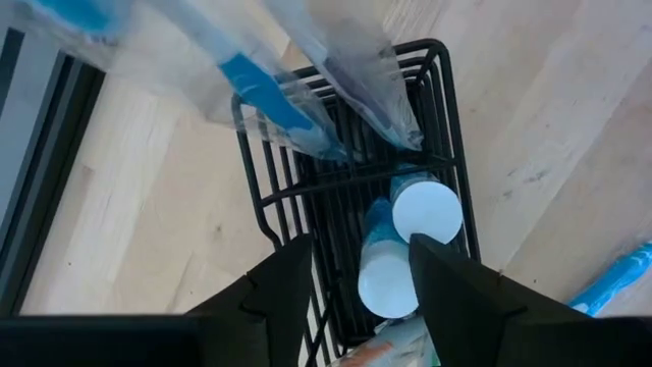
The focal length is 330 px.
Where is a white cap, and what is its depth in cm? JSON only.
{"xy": [385, 284], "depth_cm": 11.5}
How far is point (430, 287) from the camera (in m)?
0.09
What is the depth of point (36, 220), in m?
0.24
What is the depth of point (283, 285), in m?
0.07
